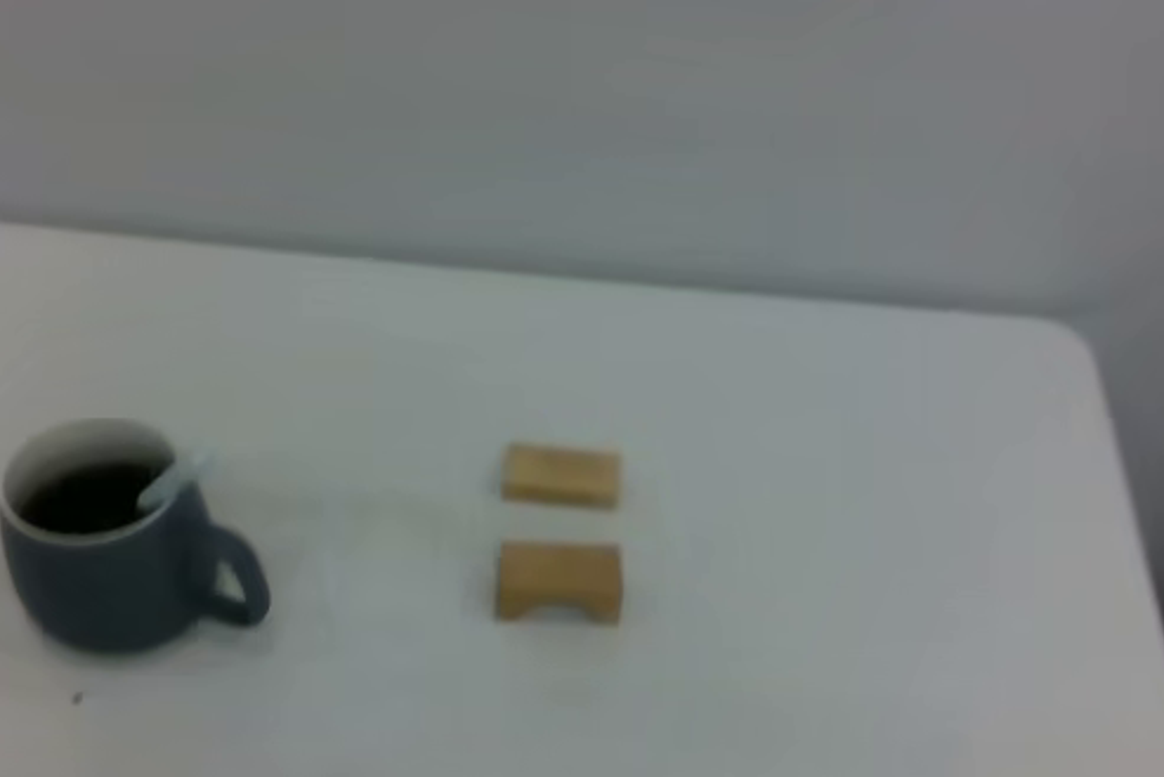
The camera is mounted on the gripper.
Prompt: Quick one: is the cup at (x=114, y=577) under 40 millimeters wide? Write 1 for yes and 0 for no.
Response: 0

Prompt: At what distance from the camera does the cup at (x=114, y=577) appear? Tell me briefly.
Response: From the viewpoint of this photo, the cup at (x=114, y=577) is 24.8 inches away.

